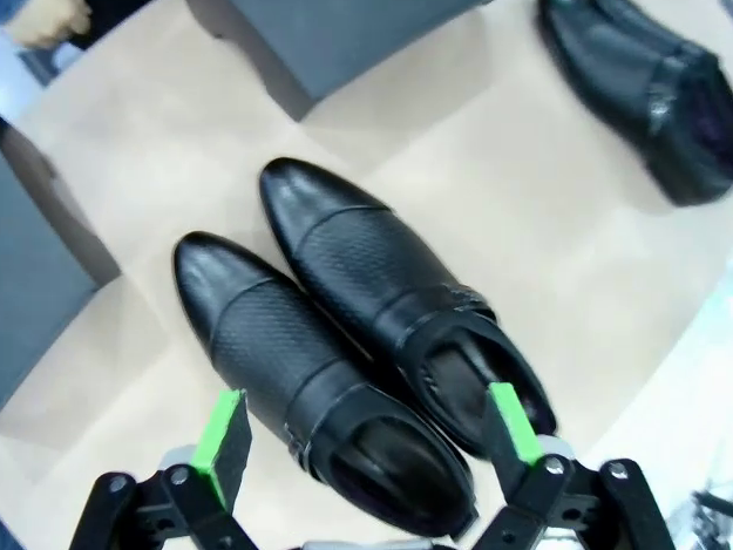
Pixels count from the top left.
> Please report the distance between the lens and the surface at (392, 100). (Unit: millimeters) A rough figure will do. Just the number.
336
> How far is the surface at (299, 138) from where the picture was taken in millimeters? A rough figure will do. Just the number.
326
> Tell me the distance from the viewpoint to the surface at (676, 100). (Unit: millimeters) A rough figure will do. Just the number.
287
> Estimate, in the real 3D scene, the distance from the surface at (89, 156) to the surface at (361, 513). (Unit: millimeters) A rough figure will do. Just the number.
379
> Check whether the distance from the camera to the surface at (517, 275) is below 700 millimeters.
yes
